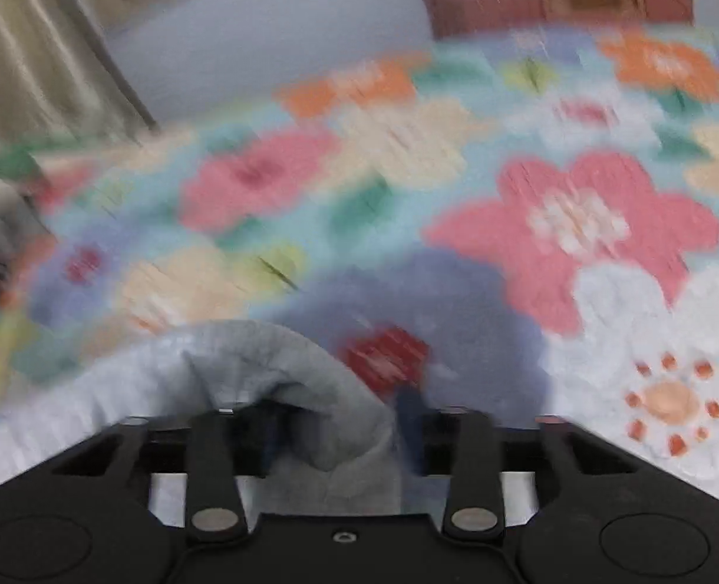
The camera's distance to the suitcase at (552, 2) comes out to 47.0 cm.
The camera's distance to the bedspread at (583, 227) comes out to 23.1 cm.
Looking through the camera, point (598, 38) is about 40.3 cm away.
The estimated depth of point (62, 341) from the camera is 30.7 cm.
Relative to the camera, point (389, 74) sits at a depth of 46.2 cm.
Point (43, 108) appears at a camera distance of 63.6 cm.
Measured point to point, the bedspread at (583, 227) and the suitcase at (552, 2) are 45.9 cm apart.
